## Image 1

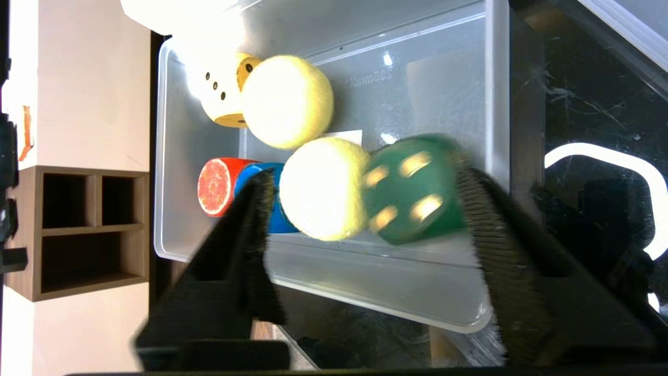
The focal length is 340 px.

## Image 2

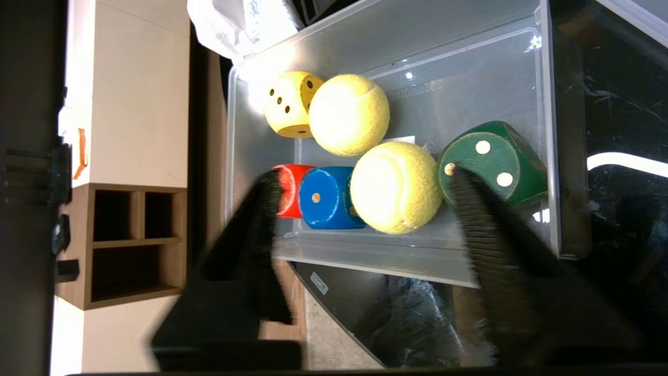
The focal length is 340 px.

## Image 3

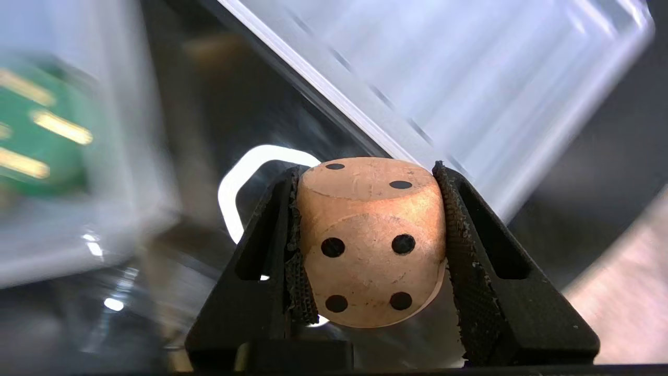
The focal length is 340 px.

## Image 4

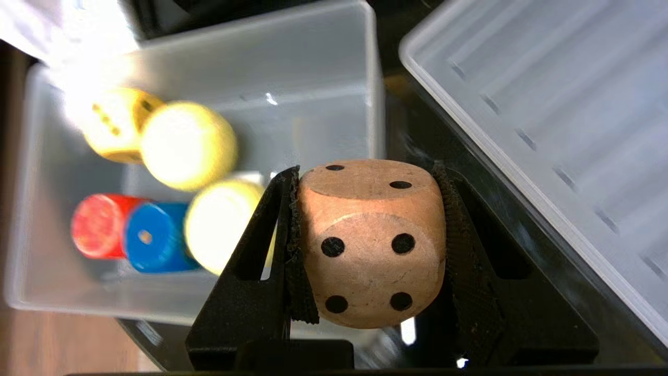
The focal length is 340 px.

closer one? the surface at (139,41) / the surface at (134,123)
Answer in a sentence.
The surface at (134,123) is in front.

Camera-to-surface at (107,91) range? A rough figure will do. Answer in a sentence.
I'd say 25 centimeters.

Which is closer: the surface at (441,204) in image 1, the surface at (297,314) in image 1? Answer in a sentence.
The surface at (441,204) in image 1 is closest.

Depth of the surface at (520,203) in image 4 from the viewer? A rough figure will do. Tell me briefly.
21 centimeters from the camera.

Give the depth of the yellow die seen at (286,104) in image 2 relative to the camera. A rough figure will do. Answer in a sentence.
The depth is 30 centimeters.

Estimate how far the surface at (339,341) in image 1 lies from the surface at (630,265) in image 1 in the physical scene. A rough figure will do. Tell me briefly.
Somewhere around 18 centimeters.

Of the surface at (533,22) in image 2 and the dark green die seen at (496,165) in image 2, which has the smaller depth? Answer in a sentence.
That's the dark green die seen at (496,165) in image 2.

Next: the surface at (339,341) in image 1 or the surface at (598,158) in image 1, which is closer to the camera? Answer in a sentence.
It's the surface at (598,158) in image 1.

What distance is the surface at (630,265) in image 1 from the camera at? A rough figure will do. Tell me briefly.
16 centimeters, roughly.

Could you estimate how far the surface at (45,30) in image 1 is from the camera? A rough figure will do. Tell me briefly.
91 centimeters or so.

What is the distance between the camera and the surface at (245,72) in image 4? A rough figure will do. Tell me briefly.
Looks like 25 centimeters.

